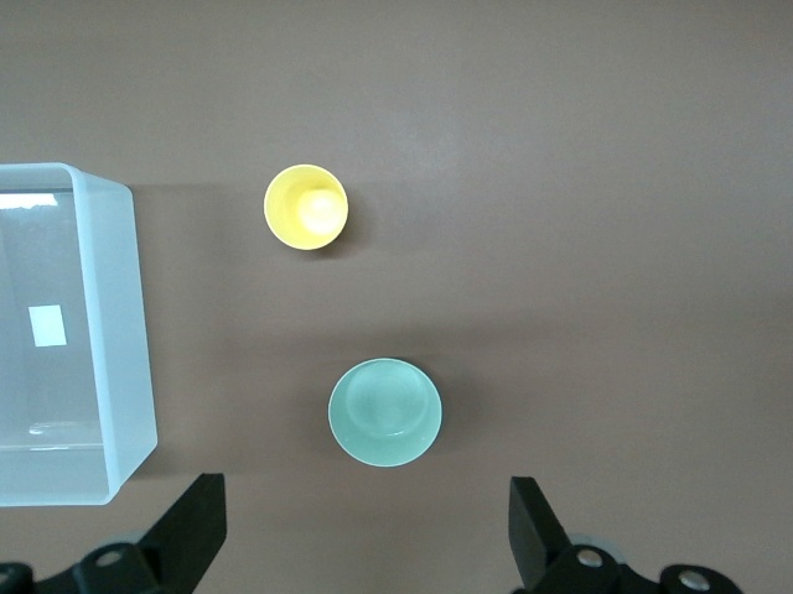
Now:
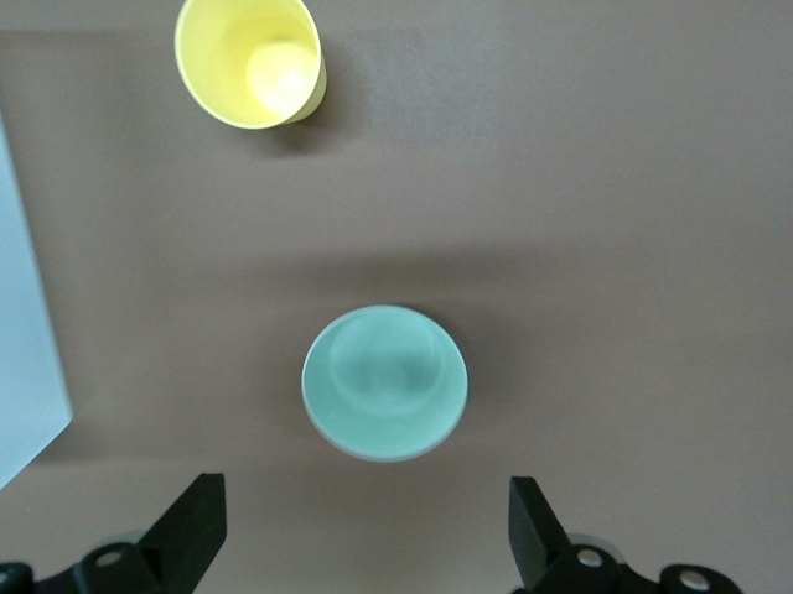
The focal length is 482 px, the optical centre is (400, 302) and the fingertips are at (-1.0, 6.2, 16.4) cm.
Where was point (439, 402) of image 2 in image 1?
[423, 427]
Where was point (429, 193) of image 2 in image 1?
[415, 282]
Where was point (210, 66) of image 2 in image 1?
[279, 210]
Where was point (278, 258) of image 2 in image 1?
[312, 327]
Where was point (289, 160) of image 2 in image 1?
[323, 264]
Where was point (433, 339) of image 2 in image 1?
[419, 382]
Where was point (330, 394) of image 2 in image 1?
[347, 422]
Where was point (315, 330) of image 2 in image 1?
[337, 376]
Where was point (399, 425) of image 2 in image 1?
[395, 443]
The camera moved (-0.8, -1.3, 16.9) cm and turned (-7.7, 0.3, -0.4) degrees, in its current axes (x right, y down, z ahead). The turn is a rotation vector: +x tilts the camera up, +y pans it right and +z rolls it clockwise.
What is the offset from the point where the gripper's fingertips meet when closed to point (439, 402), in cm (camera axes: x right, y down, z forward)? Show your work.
In image 1: (423, 427)
Lens distortion: small
Without the rotation = (423, 427) rotated by (7.7, -0.3, 0.4) degrees = (419, 360)
Parallax in y = 360 - 402 = -42 px
Pixels from centre = 360 - 302 = 58 px
Depth = (focal length * move down - pixels from centre * move ahead) / parallax = (482 * (-1.3) - 58 * 16.9) / (-42) = (-626.6 - 980.2) / (-42) = -1606.8 / (-42) = 38.3 cm
Right of the camera = (x - centre x) * depth / focal length = (439 - 400) * 38.3 / 482 = 3.1 cm
Down from the camera = (y - centre y) * depth / focal length = (402 - 302) * 38.3 / 482 = 7.9 cm
From the fingertips = (right, down, depth) - fingertips = (3.1, 7.9, 38.3) - (-1.0, 6.2, 16.4) = (4.1, 1.7, 21.9) cm
Between the fingers? no
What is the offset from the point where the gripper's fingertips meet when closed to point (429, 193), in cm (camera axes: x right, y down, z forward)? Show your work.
In image 1: (415, 282)
Lens distortion: small
Without the rotation = (415, 282) rotated by (7.7, -0.3, 0.4) degrees = (413, 216)
Parallax in y = 216 - 193 = 23 px
Pixels from centre = 216 - 302 = -86 px
Depth = (focal length * move down - pixels from centre * move ahead) / parallax = (482 * (-1.3) - (-86) * 16.9) / 23 = (-626.6 - (-1453.4)) / 23 = 826.8 / 23 = 35.9 cm
Right of the camera = (x - centre x) * depth / focal length = (429 - 400) * 35.9 / 482 = 2.2 cm
Down from the camera = (y - centre y) * depth / focal length = (193 - 302) * 35.9 / 482 = -8.1 cm
From the fingertips = (right, down, depth) - fingertips = (2.2, -8.1, 35.9) - (-1.0, 6.2, 16.4) = (3.2, -14.3, 19.5) cm
Between the fingers? no
